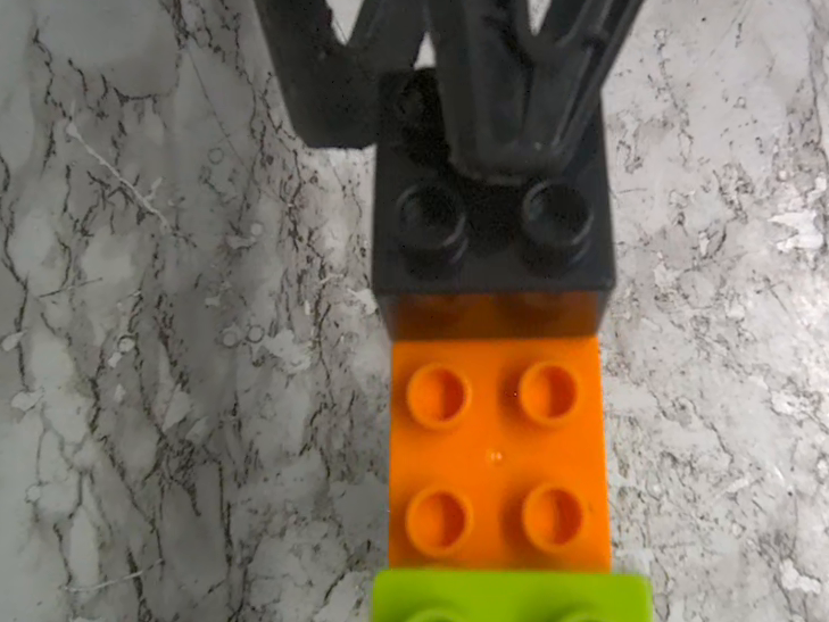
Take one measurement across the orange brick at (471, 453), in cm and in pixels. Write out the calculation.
Physical span: about 2.8 cm
Edges: (390, 453), (604, 453)
Span in the image = 604 - 390 = 214 px
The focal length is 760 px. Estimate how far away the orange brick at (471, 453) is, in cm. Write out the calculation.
Depth = focal length * physical span / span in the image = 760 * 2.8 / 214 = 9.9 cm
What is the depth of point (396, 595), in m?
0.08
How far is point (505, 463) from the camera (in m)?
0.10
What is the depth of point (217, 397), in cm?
22.6
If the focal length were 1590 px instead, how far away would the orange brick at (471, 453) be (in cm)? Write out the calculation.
Depth = focal length * physical span / span in the image = 1590 * 2.8 / 214 = 20.8 cm
